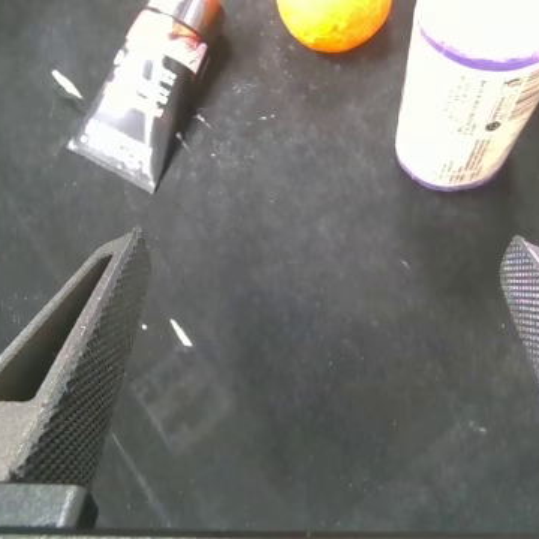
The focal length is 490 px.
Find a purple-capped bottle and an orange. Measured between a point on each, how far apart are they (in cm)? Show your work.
Purple-capped bottle: pixel (487, 47), depth: about 17.9 cm
Orange: pixel (333, 24), depth: about 28.4 cm
Offset in the image plane: about 7.8 cm
Depth offset = 28.4 - 17.9 = 10.5 cm
Total distance = sqrt(offset in the image plane^2 + depth offset^2) = sqrt(7.8^2 + 10.5^2) = 13.1 cm
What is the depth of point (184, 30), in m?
0.30
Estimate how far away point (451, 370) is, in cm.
25.6
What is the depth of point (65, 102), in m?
0.35
